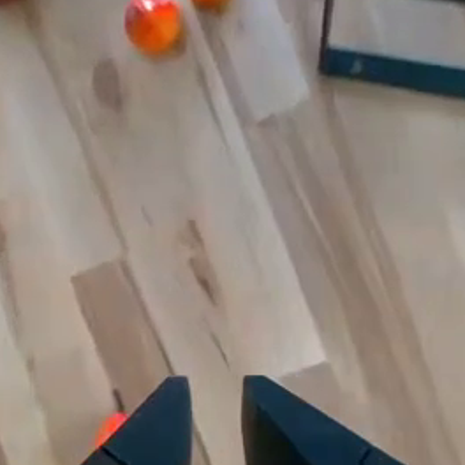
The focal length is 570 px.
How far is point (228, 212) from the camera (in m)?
0.338
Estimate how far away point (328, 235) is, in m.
0.327
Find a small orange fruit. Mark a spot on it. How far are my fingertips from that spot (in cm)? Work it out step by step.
Where the fingertips would meet: pixel (227, 398), depth ≈ 10.9 cm
Small orange fruit: pixel (152, 22), depth ≈ 31.4 cm
Forward = object depth - fingertip depth = 31.4 - 10.9 = 20.5 cm
Right of the fingertips ≈ -2.2 cm
Down from the fingertips ≈ -17.2 cm
Total distance = √(forward² + right² + down²) = √(20.5² + (-2.2)² + (-17.2)²) = 26.9 cm
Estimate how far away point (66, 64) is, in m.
0.353
